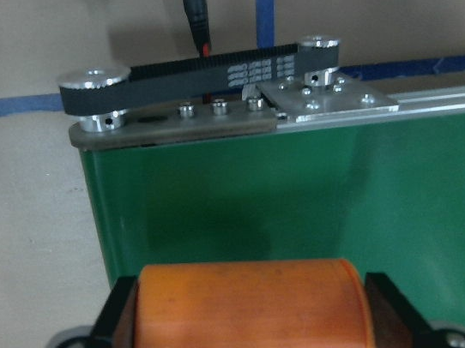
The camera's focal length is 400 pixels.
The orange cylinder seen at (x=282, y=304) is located 2.9 centimetres from the end effector's fingertips.
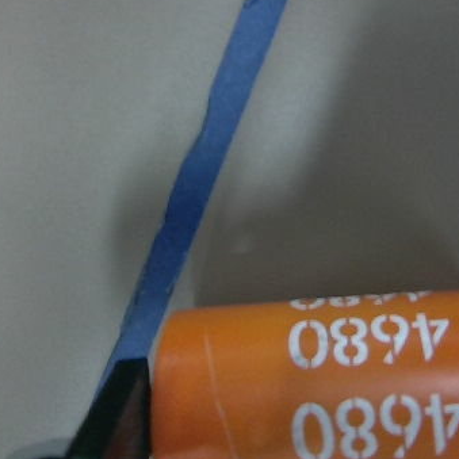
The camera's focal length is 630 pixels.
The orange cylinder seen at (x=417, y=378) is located 3.5 centimetres from the end effector's fingertips.
